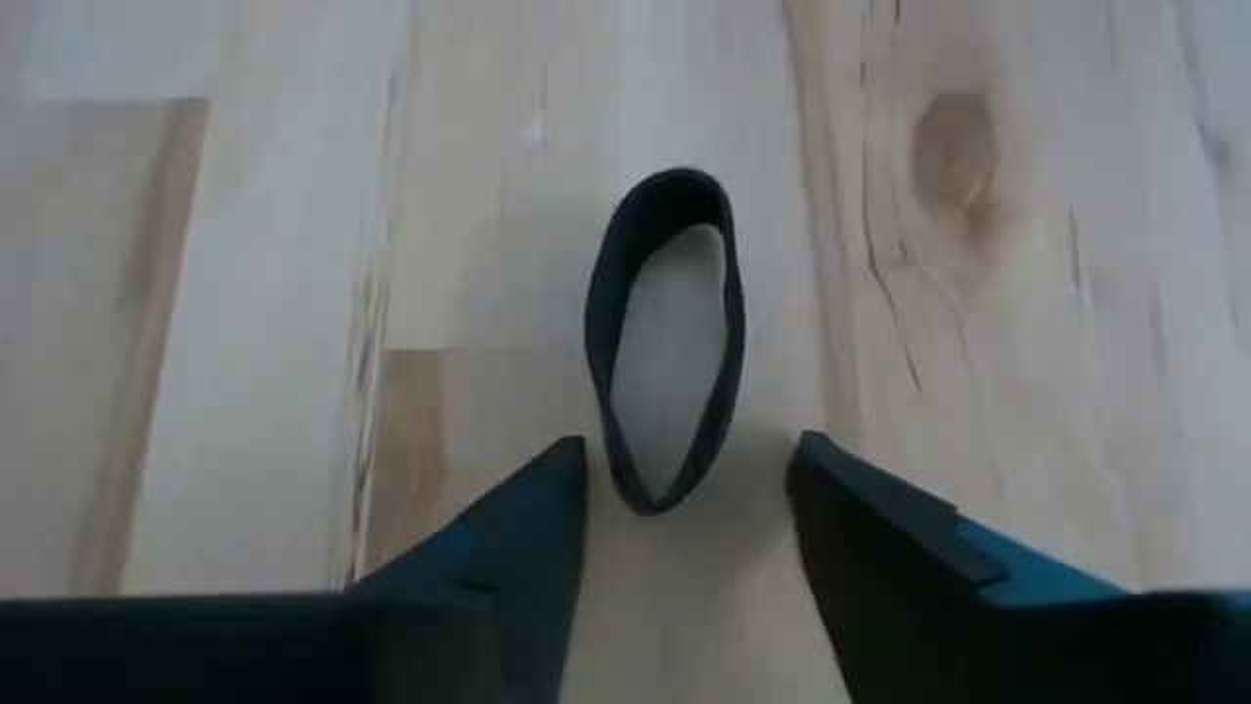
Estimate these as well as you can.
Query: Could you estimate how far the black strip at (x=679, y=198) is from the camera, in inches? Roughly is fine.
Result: The depth is 5in.
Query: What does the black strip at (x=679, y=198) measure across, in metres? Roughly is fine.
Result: Around 0.03m across.
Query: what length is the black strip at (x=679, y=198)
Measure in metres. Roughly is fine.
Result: I make the black strip at (x=679, y=198) about 0.06m.
